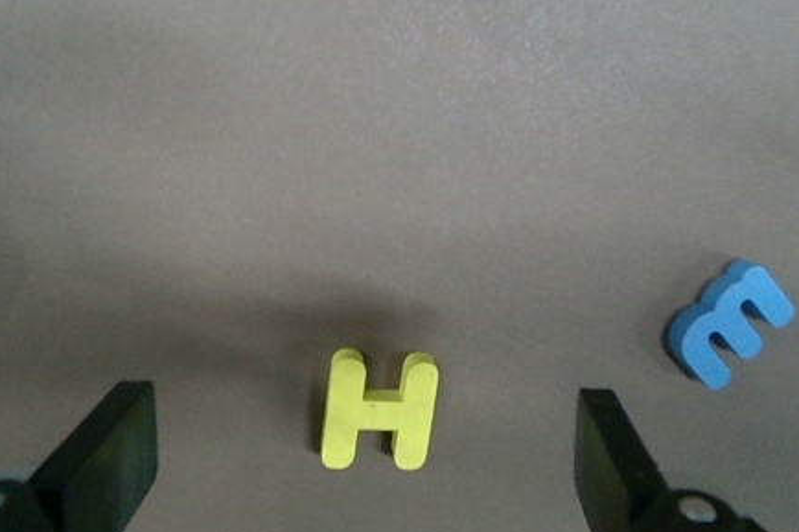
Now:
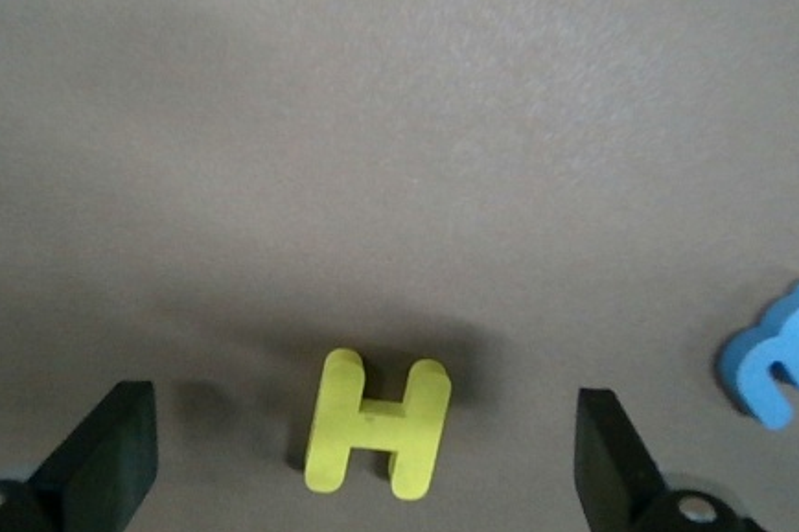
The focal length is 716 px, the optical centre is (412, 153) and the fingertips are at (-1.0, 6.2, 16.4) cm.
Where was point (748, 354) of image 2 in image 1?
[690, 327]
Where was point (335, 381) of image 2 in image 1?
[341, 377]
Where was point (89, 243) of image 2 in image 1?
[127, 275]
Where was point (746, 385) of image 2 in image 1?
[690, 353]
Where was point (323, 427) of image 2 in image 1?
[333, 416]
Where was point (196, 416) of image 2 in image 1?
[224, 407]
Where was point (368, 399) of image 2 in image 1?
[370, 389]
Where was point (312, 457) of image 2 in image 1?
[326, 440]
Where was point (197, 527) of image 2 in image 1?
[232, 504]
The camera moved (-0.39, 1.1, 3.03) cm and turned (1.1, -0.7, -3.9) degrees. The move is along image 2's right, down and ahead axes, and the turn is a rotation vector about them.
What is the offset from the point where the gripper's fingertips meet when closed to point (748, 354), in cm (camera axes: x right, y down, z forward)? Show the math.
Same point in image 1: (690, 327)
Lens distortion: small
Without the rotation = (690, 327) rotated by (-1.1, 0.7, 3.9) degrees = (688, 362)
Disparity in x = 688 - 748 = -60 px
Pixels from centre = 688 - 412 = 276 px
Depth = (focal length · move right - pixels from centre · move ahead) / disparity = (716 · (-0.39) - 276 · 3.03) / (-60) = (-279.24 - 836.28) / (-60) = -1115.52 / (-60) = 18.6 cm
Right of the camera = (x - centre x) · depth / focal length = (748 - 412) · 18.6 / 716 = 8.7 cm
Down from the camera = (y - centre y) · depth / focal length = (354 - 153) · 18.6 / 716 = 5.2 cm
Offset = (right, down, depth) - fingertips = (8.7, 5.2, 18.6) - (-1.0, 6.2, 16.4) = (9.7, -1.0, 2.2) cm
Between the fingers? no
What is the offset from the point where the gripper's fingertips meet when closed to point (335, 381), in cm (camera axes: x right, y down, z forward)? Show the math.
Same point in image 1: (341, 377)
Lens distortion: small
Without the rotation = (341, 377) rotated by (-1.1, 0.7, 3.9) degrees = (334, 387)
Disparity in y = 387 - 381 = 6 px, too small to triangulate
Depth by eye ≈ 15.3 cm
Right of the camera = (x - centre x) · depth / focal length = (335 - 412) · 15.3 / 716 = -1.6 cm
Down from the camera = (y - centre y) · depth / focal length = (381 - 153) · 15.3 / 716 = 4.9 cm
Offset = (right, down, depth) - fingertips = (-1.6, 4.9, 15.3) - (-1.0, 6.2, 16.4) = (-0.6, -1.3, -1.1) cm
Between the fingers? maybe
